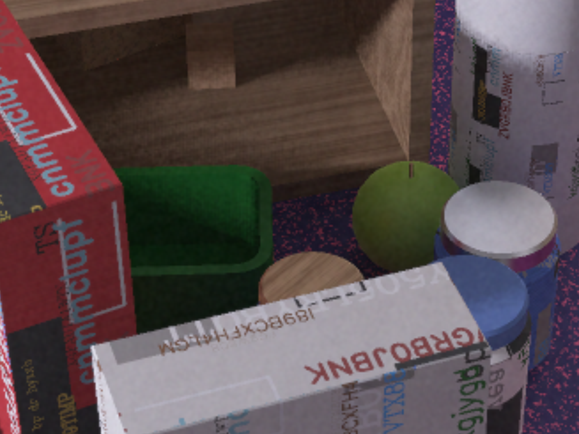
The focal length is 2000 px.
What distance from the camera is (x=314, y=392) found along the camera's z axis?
83.5 centimetres

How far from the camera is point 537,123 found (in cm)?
112.6

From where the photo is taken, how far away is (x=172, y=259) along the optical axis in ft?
3.93

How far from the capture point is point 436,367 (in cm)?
84.8

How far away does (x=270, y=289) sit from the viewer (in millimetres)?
1038

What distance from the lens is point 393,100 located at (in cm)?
125.6

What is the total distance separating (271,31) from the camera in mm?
1354
